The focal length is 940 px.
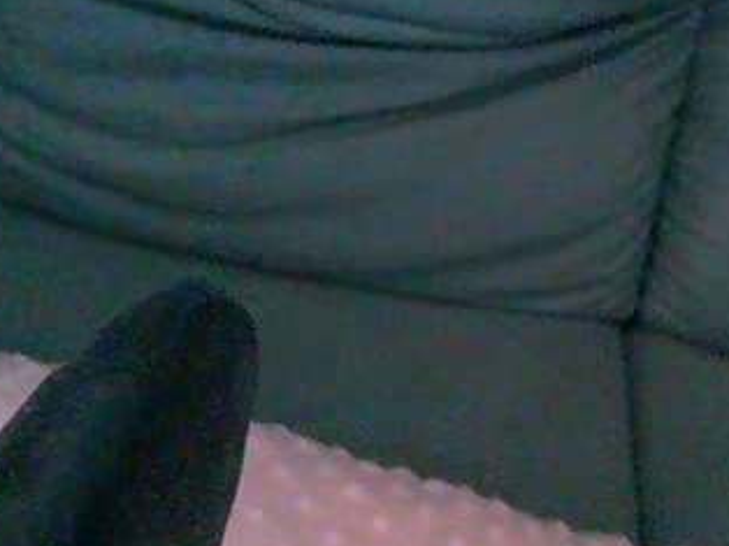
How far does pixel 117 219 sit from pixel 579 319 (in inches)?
11.02

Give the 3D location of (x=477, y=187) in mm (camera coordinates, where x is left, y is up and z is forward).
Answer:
(-66, 49, 540)

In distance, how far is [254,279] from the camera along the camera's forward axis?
21.61 inches

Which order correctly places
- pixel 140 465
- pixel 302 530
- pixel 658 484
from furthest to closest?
pixel 658 484
pixel 302 530
pixel 140 465

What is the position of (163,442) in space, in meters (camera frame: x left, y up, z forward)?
(0.015, -0.013, 0.076)

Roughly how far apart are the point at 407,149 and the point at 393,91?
3.3 centimetres

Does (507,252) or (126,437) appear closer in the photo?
(126,437)

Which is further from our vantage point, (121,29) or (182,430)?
(121,29)

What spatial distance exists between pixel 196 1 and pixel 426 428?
0.256 m

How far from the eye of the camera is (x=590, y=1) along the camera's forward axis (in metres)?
0.513

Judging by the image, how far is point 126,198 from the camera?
54.0 centimetres

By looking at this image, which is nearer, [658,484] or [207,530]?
[207,530]

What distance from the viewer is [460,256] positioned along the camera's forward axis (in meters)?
0.552

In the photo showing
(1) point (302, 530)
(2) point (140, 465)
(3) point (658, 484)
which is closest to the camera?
(2) point (140, 465)

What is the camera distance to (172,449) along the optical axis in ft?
0.254

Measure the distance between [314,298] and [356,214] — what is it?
0.054 meters

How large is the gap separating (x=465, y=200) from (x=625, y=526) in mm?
201

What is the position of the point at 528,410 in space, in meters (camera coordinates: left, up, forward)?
(-0.090, -0.076, 0.509)

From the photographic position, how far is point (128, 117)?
1.728 feet

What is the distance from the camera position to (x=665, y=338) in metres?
0.580

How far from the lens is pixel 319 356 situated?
1.676 feet

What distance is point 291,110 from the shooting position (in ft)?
1.716

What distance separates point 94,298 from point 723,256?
36.4 cm
